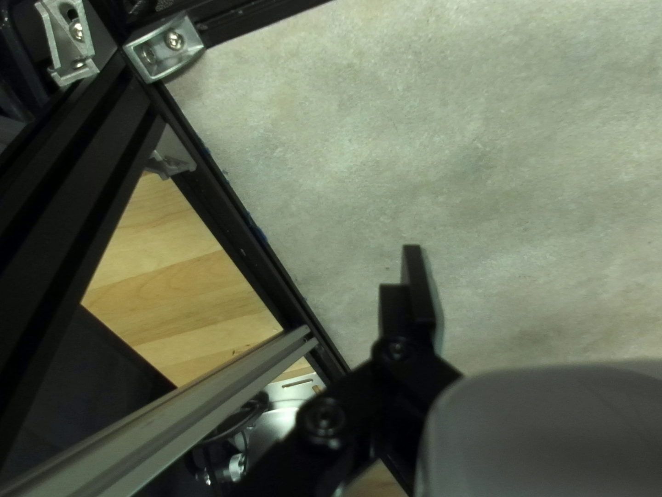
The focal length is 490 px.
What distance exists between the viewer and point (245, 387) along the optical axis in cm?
25.5

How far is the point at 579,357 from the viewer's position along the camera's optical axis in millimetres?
456

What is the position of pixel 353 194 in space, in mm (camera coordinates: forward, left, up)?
(317, -15, 35)

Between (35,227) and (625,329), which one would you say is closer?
(35,227)

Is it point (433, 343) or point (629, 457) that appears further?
point (433, 343)

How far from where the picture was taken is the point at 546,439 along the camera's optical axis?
2.68 inches

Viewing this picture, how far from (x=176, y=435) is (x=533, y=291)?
0.977 ft

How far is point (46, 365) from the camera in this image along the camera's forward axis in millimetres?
149

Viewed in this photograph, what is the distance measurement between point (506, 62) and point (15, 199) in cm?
23.3

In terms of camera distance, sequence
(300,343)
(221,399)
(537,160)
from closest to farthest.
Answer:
(221,399) < (537,160) < (300,343)

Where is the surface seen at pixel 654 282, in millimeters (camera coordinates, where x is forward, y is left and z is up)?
(385, -261, -28)

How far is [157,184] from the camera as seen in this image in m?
0.309

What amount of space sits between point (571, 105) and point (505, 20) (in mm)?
68

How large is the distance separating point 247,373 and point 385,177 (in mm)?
143

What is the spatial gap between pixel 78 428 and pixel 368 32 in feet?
1.843

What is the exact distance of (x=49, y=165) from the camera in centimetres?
17.1

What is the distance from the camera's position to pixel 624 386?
75mm

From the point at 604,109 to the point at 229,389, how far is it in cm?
25.9

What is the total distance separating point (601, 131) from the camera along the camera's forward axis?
0.949 ft

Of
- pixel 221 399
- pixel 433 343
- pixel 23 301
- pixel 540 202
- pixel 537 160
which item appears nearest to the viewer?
pixel 433 343

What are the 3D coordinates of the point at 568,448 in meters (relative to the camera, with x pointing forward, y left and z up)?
(0.066, -0.033, -0.028)

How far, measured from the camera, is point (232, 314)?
39.8 cm
